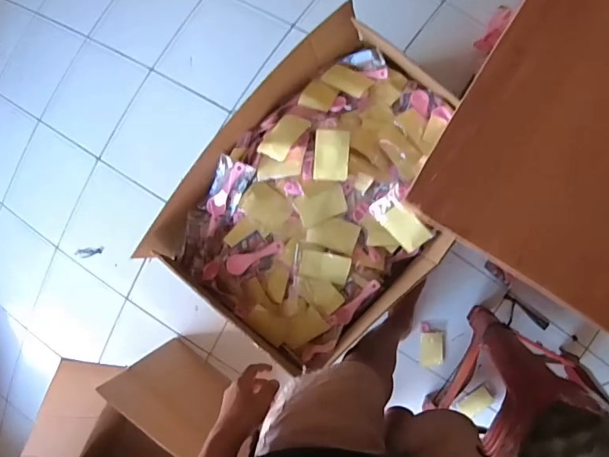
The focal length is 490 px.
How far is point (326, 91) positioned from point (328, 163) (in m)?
0.158

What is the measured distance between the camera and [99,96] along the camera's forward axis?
1543 millimetres

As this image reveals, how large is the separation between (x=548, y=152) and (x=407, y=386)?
1.095 meters

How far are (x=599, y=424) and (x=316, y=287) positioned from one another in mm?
595

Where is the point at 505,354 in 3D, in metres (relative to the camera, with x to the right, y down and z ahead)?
(0.417, 0.254, 0.925)

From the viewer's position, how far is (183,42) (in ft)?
4.804

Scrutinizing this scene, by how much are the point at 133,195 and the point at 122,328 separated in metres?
0.422

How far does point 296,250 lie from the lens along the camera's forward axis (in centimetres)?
95.9

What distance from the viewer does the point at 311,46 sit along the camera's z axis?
2.872 feet

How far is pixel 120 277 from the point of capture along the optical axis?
1.459 m

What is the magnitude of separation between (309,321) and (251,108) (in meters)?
0.434

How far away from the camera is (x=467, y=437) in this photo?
0.696 meters

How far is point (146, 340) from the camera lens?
4.708 feet

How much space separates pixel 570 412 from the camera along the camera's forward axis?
66.1 centimetres

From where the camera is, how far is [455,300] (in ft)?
4.104

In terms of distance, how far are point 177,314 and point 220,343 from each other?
164 mm

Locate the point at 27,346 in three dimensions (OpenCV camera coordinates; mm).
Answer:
(-1061, 375, 1575)

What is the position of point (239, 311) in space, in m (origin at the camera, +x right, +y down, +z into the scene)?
(-0.131, 0.163, 0.962)
